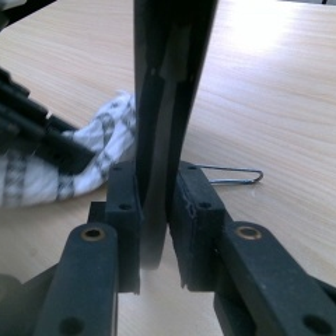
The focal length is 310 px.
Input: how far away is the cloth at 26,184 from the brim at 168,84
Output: approximately 16.8cm
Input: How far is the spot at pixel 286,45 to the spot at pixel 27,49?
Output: approximately 34.6cm
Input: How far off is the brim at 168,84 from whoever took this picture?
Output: approximately 6.7cm
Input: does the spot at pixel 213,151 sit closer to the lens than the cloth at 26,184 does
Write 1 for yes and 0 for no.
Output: 0
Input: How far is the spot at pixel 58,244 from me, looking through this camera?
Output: approximately 20.8cm
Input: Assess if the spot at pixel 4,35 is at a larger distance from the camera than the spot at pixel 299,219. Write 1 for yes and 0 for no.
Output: 1
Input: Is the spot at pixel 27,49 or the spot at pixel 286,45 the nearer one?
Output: the spot at pixel 286,45
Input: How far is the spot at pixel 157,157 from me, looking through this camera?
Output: approximately 8.3cm
